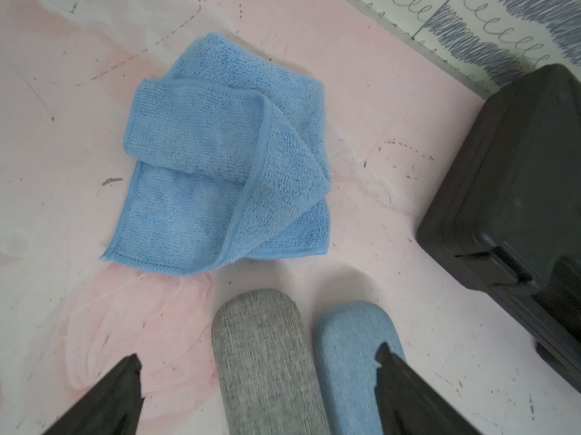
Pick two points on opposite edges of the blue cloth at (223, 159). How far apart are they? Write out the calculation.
Physical size ~ 14.1 cm
Endpoints: (124, 141), (329, 179)
Apparent size = sqrt((329 - 124)**2 + (179 - 141)**2) = 208 px
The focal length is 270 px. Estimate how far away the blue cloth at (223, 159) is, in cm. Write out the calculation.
Distance = focal length * physical size / apparent size = 270 * 14.1 / 208 = 18.3 cm
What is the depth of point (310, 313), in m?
0.215
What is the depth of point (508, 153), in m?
0.207
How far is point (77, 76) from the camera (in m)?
0.204
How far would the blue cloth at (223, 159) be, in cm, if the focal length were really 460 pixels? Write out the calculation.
Distance = focal length * physical size / apparent size = 460 * 14.1 / 208 = 31.2 cm
